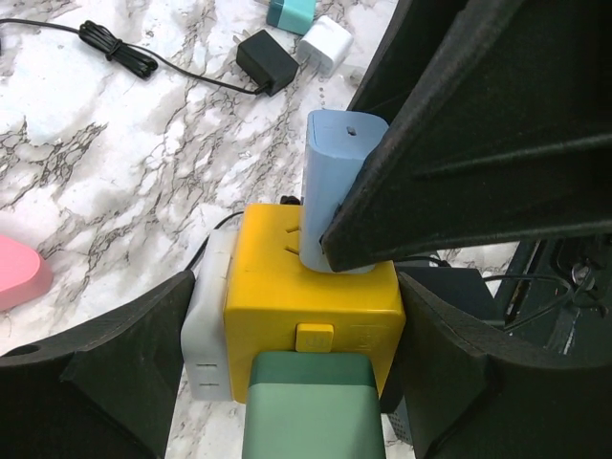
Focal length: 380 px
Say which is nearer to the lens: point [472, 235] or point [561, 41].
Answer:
Point [561, 41].
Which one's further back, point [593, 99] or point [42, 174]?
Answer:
Point [42, 174].
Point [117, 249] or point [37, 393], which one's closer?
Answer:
Point [37, 393].
